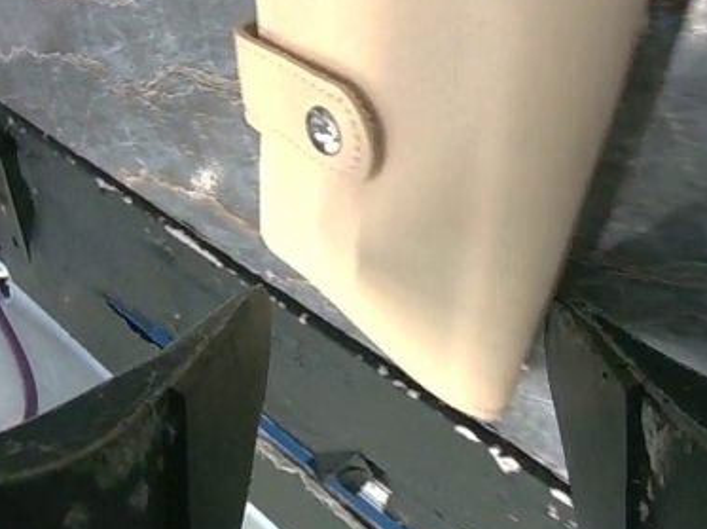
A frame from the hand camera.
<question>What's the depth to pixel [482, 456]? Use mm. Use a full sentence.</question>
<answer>The camera sees pixel [482, 456] at a depth of 191 millimetres.</answer>
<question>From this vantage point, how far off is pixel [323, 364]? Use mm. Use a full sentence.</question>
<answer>As far as I can tell, pixel [323, 364] is 228 millimetres from the camera.</answer>
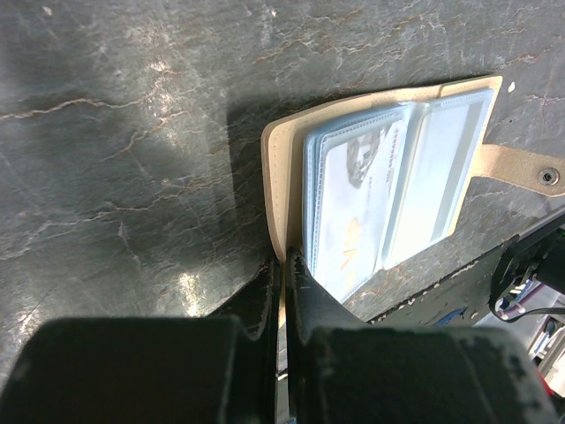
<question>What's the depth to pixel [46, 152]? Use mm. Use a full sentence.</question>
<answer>The camera sees pixel [46, 152] at a depth of 86 millimetres.</answer>
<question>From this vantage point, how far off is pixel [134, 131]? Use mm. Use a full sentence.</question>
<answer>As far as I can tell, pixel [134, 131] is 96 millimetres from the camera.</answer>
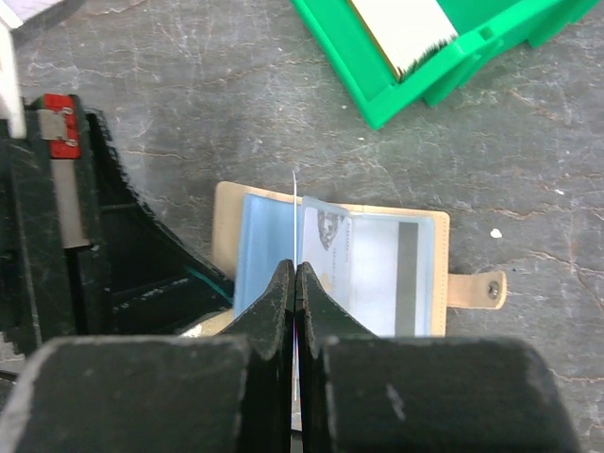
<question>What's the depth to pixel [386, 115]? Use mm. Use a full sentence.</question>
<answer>The camera sees pixel [386, 115] at a depth of 221 millimetres.</answer>
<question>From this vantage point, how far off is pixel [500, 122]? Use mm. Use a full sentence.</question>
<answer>As far as I can tell, pixel [500, 122] is 261 millimetres from the camera.</answer>
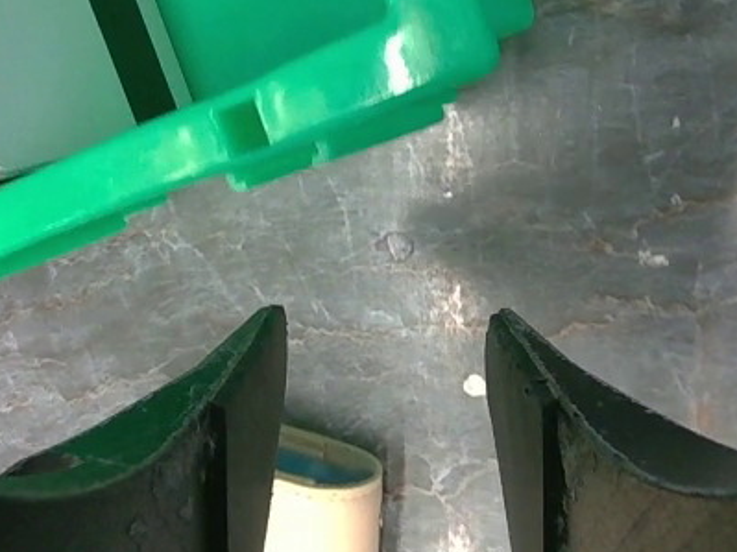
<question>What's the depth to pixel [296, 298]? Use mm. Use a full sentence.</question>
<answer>The camera sees pixel [296, 298] at a depth of 200 millimetres.</answer>
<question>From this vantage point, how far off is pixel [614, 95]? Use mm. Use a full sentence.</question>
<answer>As far as I can tell, pixel [614, 95] is 150 millimetres from the camera.</answer>
